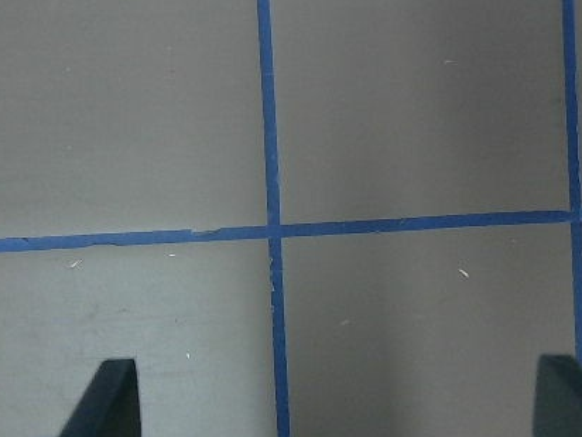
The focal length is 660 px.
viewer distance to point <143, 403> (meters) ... 0.51
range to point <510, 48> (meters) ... 0.52
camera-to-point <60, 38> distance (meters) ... 0.50
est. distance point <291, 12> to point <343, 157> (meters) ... 0.12
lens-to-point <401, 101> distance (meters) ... 0.51
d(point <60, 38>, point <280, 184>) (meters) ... 0.20
